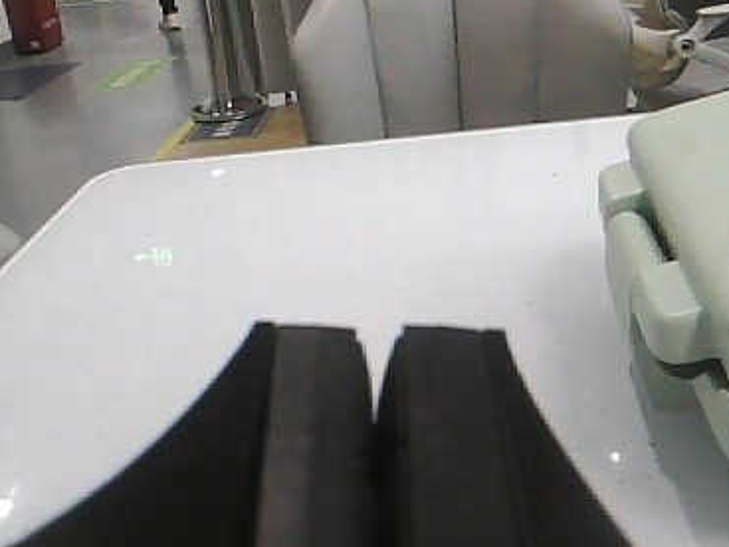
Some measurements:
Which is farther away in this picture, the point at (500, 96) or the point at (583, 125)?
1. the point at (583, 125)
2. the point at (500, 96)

2.

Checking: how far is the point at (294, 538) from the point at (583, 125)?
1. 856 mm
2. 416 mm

1.

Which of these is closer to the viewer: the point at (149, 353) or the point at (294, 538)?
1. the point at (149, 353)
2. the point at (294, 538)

2.

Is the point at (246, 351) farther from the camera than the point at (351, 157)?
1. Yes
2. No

2.

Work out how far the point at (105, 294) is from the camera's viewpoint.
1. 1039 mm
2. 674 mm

2.

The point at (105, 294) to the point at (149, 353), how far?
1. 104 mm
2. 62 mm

1.

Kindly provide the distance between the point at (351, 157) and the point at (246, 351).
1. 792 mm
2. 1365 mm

1.

